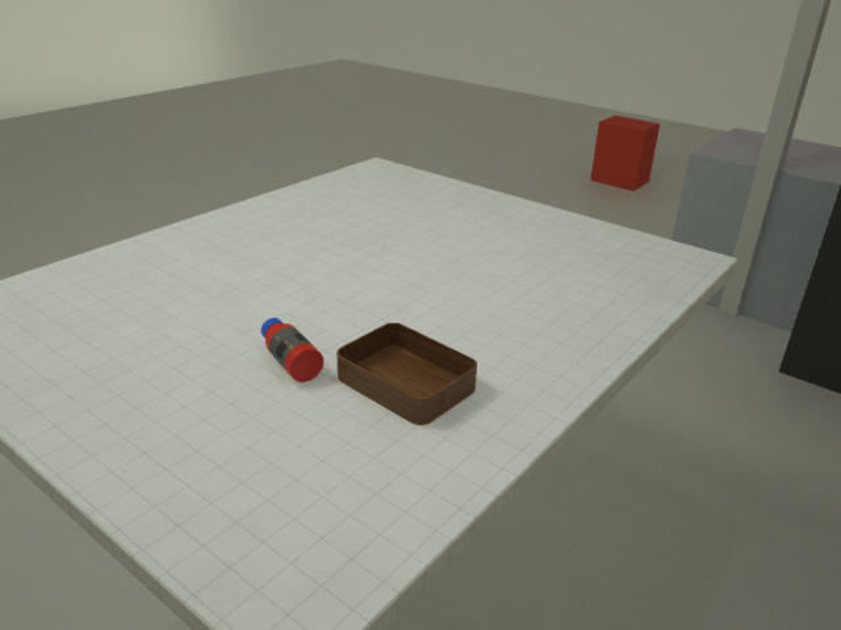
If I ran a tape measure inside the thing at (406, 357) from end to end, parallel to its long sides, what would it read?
14 cm.
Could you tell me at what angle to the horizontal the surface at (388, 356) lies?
0 degrees.
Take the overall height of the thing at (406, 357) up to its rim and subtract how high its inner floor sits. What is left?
3 cm.
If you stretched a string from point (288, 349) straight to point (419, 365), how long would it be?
16 cm.
